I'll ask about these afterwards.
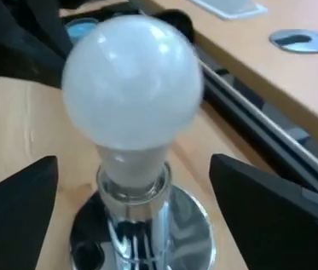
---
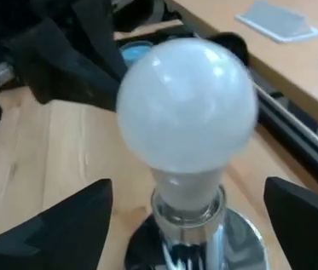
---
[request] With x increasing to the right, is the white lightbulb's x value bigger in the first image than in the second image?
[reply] No.
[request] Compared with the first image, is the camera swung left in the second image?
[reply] Yes.
